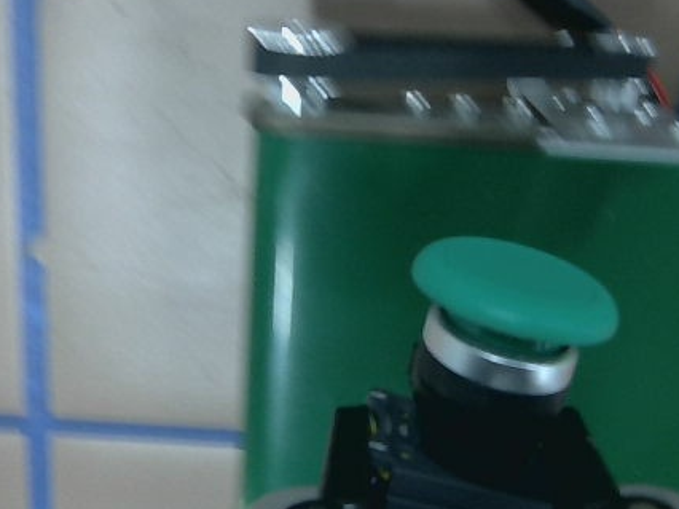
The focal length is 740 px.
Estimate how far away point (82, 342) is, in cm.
30.5
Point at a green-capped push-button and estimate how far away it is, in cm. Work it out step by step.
Location: (507, 288)
Opposite edges: (413, 265), (617, 316)
Size in the image = √((617 − 413)² + (316 − 265)²) = 210 px
Real size ≈ 4.1 cm
Distance from the camera = focal length × real size / size in the image = 740 × 4.1 / 210 = 14.4 cm
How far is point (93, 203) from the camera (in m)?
0.285
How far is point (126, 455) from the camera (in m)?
0.326
